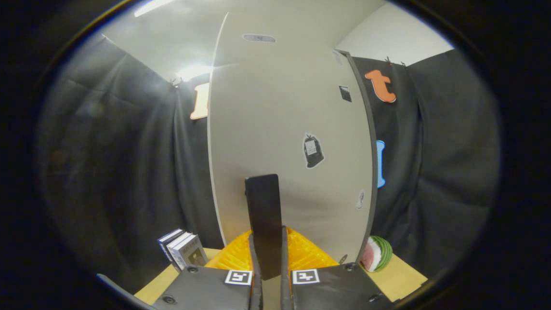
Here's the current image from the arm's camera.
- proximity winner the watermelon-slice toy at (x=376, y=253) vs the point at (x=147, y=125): the watermelon-slice toy at (x=376, y=253)
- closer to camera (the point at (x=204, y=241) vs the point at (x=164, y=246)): the point at (x=164, y=246)
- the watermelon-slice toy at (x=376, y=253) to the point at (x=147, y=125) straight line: 1.396m
